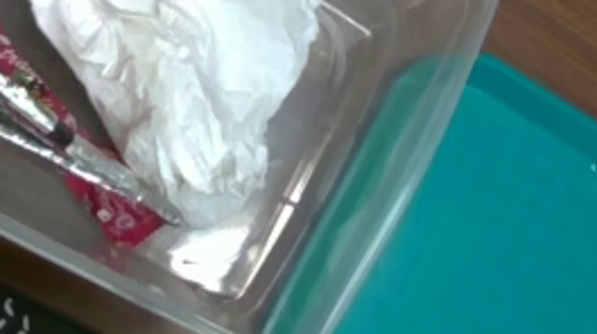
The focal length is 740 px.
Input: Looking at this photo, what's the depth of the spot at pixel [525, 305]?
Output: 40.8 centimeters
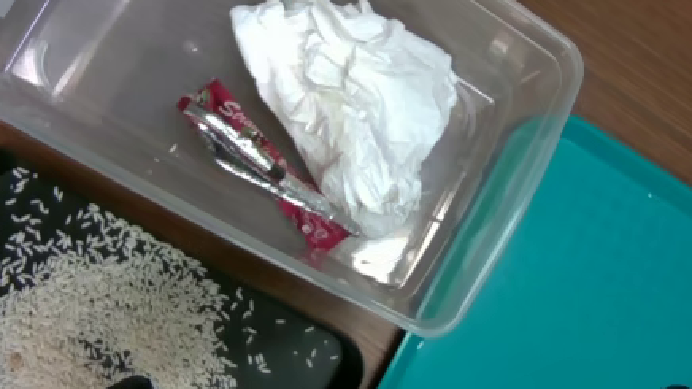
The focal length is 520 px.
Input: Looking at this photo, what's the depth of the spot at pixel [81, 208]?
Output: 34.9 centimeters
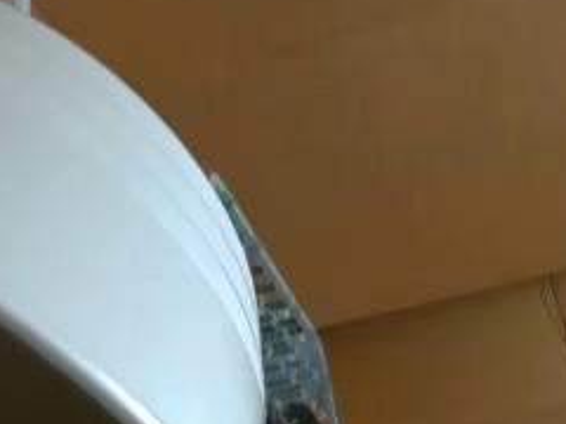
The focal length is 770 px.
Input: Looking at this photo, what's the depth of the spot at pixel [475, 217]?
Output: 105.9 centimeters
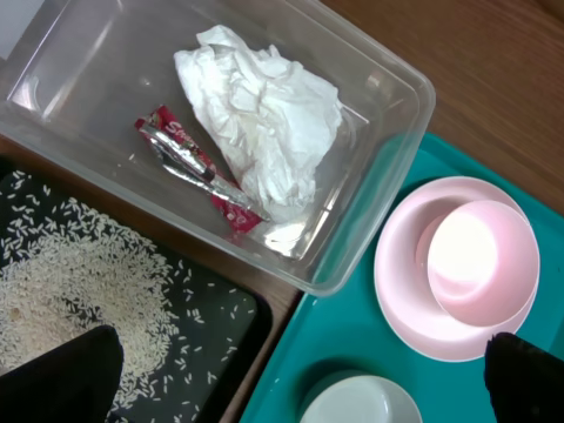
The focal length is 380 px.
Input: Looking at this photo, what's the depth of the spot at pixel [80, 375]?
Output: 8.1 centimeters
